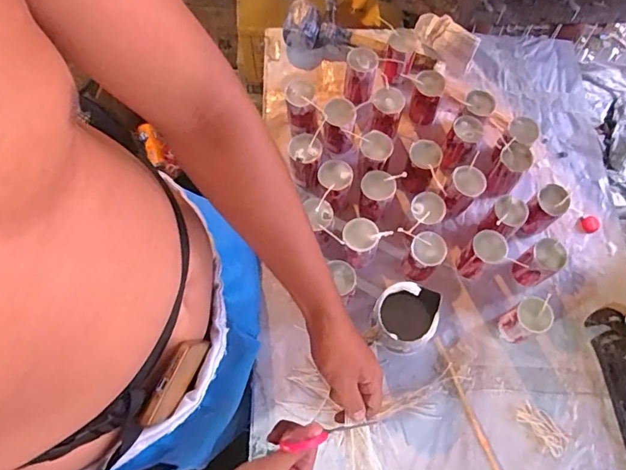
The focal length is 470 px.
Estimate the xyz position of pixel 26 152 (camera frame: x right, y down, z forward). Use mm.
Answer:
(-144, -42, 257)

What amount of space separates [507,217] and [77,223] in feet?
1.823

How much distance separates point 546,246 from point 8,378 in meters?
0.627

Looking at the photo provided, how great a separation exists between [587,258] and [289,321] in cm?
49.6

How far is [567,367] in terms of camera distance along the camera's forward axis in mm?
674

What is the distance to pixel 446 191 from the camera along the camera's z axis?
2.314 feet

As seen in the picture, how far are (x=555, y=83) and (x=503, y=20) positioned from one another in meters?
0.160

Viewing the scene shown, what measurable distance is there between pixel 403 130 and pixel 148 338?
1.925 feet

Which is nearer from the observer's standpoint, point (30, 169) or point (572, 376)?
point (30, 169)

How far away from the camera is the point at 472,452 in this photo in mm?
636

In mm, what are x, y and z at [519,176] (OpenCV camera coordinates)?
(325, -92, 712)

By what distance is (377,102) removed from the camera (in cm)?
73.4

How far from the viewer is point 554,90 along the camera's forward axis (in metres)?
0.848

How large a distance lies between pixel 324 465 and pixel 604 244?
56.5 centimetres

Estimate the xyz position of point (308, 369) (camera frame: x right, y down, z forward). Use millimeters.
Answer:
(-4, 199, 699)

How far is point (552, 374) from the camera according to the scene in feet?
2.206

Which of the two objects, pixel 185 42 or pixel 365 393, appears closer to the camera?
pixel 185 42

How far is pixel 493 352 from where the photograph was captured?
68.9 cm

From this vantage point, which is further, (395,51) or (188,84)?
(395,51)

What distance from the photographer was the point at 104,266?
0.341 m

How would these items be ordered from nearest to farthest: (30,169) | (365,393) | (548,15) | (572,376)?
(30,169) < (365,393) < (572,376) < (548,15)

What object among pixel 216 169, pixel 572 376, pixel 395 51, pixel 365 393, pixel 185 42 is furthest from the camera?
pixel 395 51

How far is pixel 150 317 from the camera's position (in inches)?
14.69
